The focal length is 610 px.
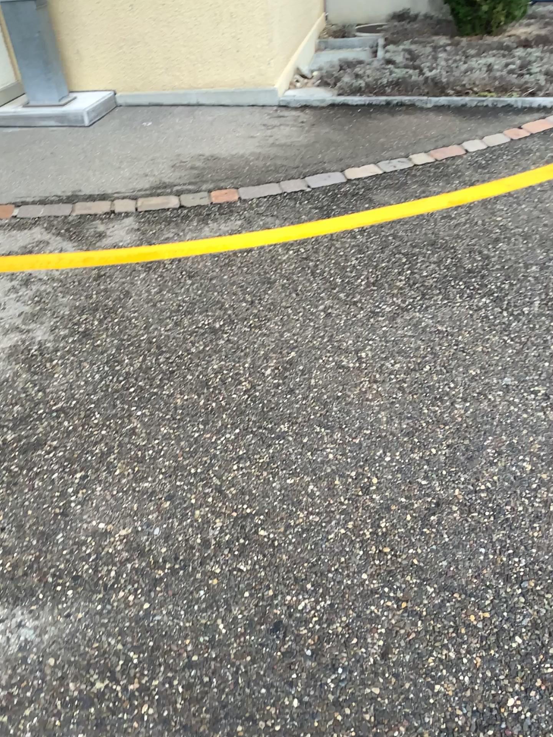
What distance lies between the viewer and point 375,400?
217cm

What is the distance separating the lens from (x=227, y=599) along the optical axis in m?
1.58

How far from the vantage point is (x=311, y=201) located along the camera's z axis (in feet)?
11.6

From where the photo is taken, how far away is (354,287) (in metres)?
2.78

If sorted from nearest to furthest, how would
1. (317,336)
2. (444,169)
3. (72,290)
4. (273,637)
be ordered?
1. (273,637)
2. (317,336)
3. (72,290)
4. (444,169)

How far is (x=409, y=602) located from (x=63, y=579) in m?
0.92

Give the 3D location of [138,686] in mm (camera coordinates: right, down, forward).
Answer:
(-318, 730, 1416)

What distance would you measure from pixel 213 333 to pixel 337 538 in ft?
3.60

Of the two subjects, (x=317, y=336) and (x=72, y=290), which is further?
(x=72, y=290)

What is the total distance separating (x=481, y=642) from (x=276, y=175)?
309 cm

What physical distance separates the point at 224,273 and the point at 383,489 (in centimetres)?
145

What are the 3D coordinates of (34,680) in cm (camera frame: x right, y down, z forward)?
(-57, 73, 144)

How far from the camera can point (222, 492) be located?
1.86 metres

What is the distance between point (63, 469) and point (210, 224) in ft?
5.89

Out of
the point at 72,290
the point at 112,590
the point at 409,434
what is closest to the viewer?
the point at 112,590

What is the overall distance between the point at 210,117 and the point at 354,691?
180 inches

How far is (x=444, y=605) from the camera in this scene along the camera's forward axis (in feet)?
5.08

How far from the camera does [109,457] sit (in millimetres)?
1996

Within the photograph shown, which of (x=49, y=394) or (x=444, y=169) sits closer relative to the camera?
(x=49, y=394)

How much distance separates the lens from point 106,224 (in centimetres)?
339

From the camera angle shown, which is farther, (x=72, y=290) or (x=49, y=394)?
(x=72, y=290)

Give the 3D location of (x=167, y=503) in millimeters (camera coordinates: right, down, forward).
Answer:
(-327, 406, 1836)

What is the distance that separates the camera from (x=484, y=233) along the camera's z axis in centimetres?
317
